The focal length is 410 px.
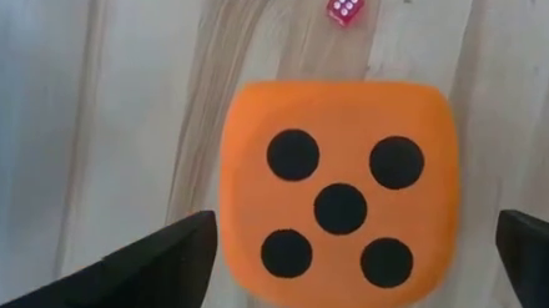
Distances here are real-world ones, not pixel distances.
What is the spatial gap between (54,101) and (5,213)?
6.9 centimetres

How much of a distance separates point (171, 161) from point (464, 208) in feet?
0.507

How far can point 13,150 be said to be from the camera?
0.764ft

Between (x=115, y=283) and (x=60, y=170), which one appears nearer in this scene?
(x=115, y=283)

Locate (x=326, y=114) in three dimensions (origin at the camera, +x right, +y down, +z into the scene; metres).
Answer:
(0.016, -0.012, 0.124)

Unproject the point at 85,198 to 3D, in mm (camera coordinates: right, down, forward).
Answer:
(-100, 24, 230)

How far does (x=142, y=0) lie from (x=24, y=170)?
0.366 feet

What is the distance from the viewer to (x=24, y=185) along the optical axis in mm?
234

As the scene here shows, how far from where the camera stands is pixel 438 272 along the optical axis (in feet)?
0.413

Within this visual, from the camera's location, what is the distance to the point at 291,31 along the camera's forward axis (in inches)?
7.93

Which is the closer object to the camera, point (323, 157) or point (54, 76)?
point (323, 157)

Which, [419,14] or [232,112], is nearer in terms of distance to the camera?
[232,112]

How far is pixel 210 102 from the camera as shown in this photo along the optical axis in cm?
21.3

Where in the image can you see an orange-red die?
[341,190]

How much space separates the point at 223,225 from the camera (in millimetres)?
137

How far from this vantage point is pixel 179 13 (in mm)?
209

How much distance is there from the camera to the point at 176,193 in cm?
22.2

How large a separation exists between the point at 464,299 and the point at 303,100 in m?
0.153
